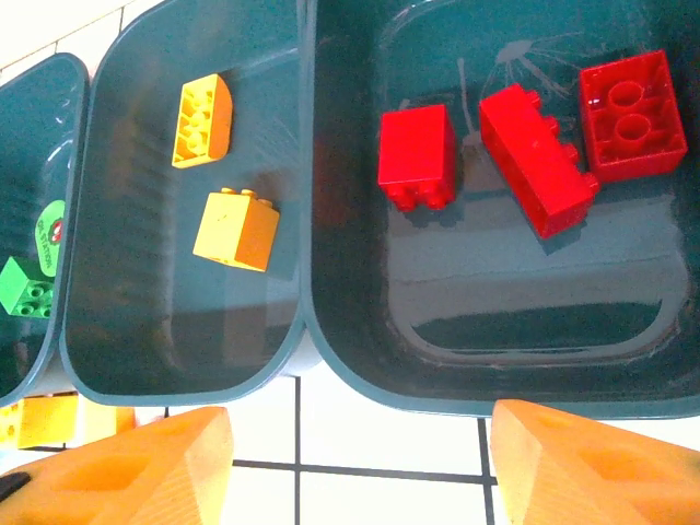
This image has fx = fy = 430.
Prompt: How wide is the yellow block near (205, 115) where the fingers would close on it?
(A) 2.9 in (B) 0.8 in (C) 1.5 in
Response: C

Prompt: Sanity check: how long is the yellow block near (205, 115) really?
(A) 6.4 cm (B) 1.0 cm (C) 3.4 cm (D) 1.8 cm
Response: A

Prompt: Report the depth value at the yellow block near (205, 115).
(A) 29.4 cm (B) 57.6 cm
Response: A

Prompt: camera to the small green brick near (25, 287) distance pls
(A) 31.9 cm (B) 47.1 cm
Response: A

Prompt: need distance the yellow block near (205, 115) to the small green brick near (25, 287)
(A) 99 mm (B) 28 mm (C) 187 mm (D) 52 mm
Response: C

